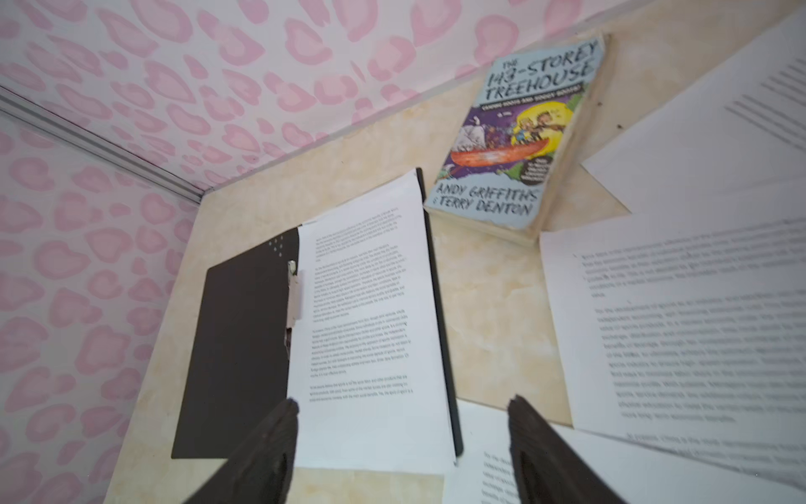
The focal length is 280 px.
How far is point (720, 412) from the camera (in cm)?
18.3
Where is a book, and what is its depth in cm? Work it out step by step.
Location: (510, 156)
Opposite edges: (477, 228), (562, 46)
Apparent size = √((562 - 477)² + (228 - 46)²) = 201 px
Actual size ≈ 19.9 cm
Distance = focal length · actual size / apparent size = 280 · 19.9 / 201 = 27.7 cm
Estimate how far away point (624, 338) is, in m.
0.22
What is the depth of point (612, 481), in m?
0.20
